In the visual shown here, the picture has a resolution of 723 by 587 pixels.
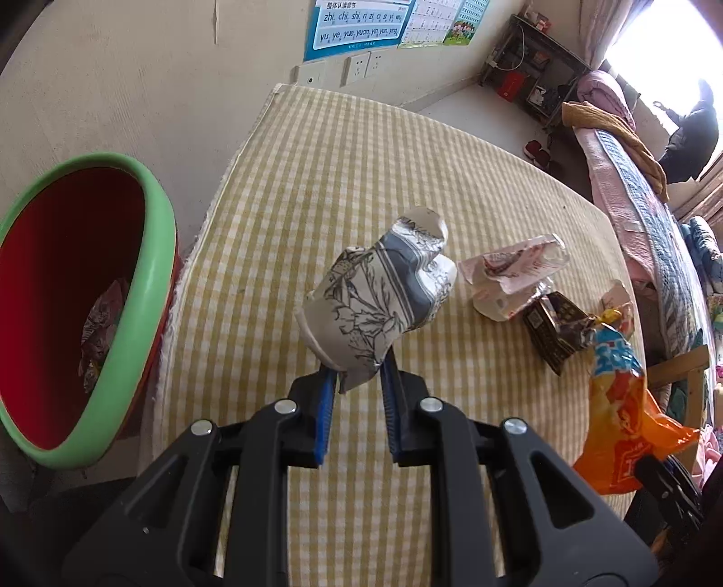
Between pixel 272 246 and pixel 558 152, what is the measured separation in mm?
1778

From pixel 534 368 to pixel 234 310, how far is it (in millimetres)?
214

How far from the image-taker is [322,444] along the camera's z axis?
68 mm

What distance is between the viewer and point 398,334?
0.096m

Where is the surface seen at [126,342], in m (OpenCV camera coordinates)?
(-0.107, 0.027, 0.093)

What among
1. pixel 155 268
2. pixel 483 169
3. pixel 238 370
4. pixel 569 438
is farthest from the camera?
pixel 483 169

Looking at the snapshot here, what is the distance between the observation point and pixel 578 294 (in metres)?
0.226

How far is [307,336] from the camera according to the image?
3.63 inches

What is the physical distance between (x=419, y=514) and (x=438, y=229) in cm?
16.1

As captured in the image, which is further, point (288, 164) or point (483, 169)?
point (483, 169)

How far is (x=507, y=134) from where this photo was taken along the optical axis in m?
1.301

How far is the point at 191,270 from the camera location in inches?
5.75

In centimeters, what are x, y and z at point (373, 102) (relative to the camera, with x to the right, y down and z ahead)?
(1.5, -20.7, 26.9)

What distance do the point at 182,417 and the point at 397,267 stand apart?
0.445ft

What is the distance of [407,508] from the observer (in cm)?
12.1

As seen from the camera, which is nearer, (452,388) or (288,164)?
(452,388)

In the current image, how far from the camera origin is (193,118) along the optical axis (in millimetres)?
312
